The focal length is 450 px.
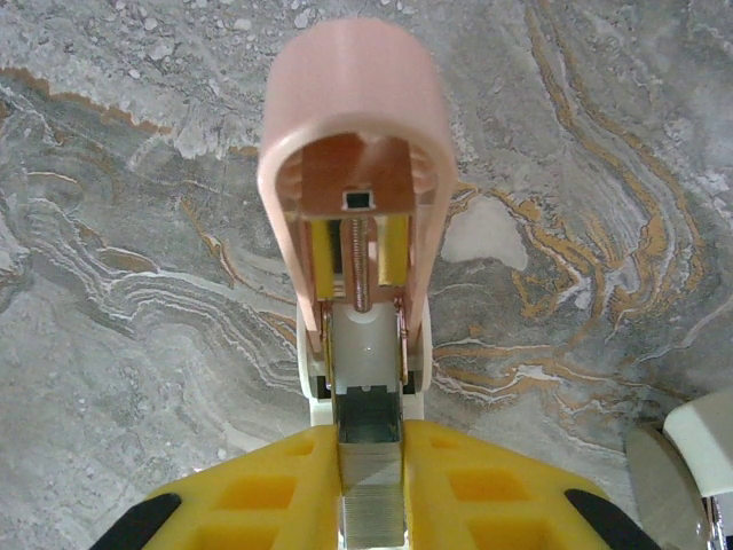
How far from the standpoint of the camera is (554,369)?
0.112 metres

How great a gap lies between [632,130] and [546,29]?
3.3cm

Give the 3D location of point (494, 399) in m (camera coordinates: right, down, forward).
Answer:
(0.032, 0.032, 0.114)

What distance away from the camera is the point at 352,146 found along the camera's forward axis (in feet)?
0.210

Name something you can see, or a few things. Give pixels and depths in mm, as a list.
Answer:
- dark grey metal staple strip (372, 510): 94 mm
- open pink-and-white plastic stapler (355, 172): 65 mm

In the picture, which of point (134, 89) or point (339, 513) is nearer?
point (339, 513)

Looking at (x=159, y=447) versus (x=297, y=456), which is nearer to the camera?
(x=297, y=456)

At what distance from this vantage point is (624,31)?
10.9 centimetres

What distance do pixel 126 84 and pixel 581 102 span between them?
0.117 metres

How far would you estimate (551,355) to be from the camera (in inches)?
4.43

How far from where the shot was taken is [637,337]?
11.1 centimetres

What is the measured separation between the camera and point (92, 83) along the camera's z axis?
4.63 inches

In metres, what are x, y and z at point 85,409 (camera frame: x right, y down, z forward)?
(-0.077, 0.037, 0.121)

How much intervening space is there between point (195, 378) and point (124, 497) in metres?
0.039

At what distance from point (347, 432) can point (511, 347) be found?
0.047 m

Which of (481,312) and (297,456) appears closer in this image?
(297,456)

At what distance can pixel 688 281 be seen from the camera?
0.360 ft

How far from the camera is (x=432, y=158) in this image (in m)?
0.055
